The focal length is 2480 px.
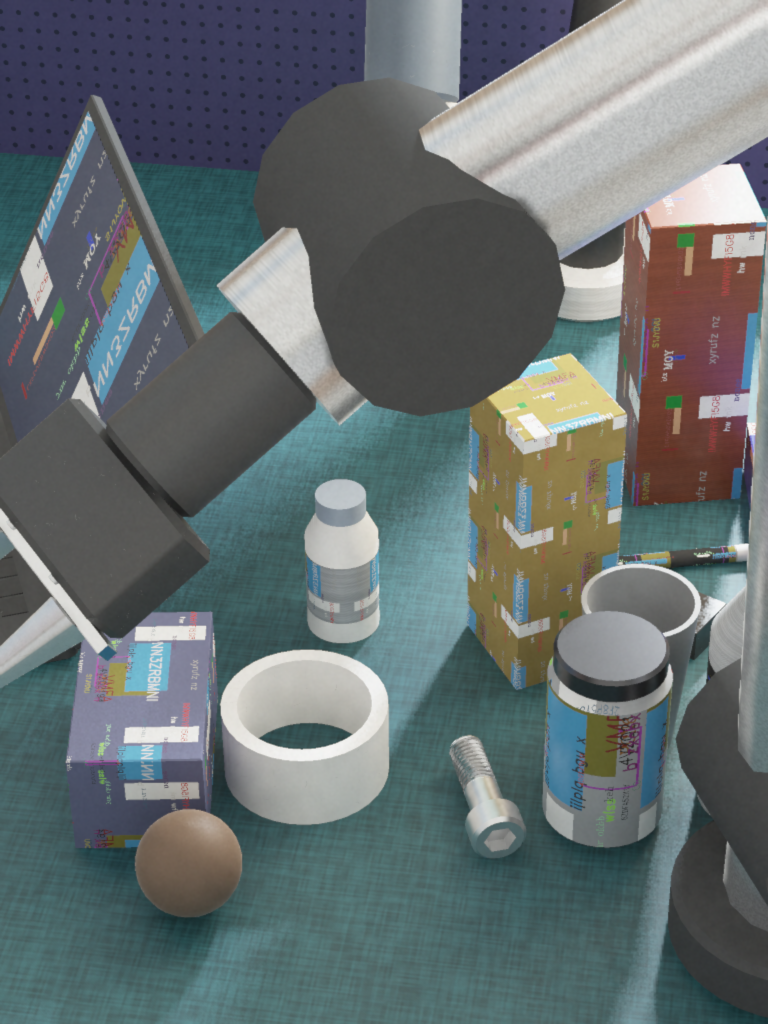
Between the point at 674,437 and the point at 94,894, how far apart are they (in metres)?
0.491

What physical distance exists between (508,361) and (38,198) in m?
1.001

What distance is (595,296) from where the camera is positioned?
1773 mm

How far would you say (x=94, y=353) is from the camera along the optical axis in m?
1.550

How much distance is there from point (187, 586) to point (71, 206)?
0.280 meters

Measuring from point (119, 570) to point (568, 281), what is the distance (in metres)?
0.833

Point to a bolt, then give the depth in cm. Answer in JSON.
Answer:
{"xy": [486, 802], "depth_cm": 134.7}

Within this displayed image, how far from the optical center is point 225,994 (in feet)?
4.195

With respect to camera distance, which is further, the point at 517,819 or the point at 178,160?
the point at 178,160

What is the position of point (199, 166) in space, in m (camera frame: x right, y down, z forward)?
(-0.147, -0.276, 1.979)

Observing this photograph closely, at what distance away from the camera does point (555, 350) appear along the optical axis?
69.31 inches

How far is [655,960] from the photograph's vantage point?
1.294 meters

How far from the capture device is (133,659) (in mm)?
1392

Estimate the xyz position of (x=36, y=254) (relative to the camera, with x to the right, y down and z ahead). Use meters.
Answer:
(-0.237, -0.175, 1.685)

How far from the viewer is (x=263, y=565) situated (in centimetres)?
156.6

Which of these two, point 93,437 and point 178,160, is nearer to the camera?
point 93,437

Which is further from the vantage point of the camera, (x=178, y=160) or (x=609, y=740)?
(x=178, y=160)

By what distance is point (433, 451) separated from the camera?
1663 mm
